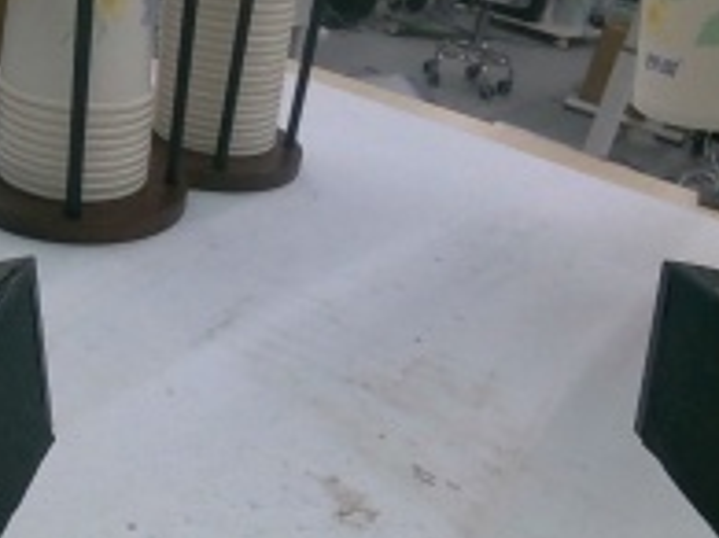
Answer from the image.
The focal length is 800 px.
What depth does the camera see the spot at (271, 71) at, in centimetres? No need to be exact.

about 43 cm

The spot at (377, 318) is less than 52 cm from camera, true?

yep

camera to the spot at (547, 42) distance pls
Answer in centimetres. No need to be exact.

about 470 cm

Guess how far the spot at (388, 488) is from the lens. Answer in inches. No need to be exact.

about 10 in

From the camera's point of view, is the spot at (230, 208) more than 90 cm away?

nope

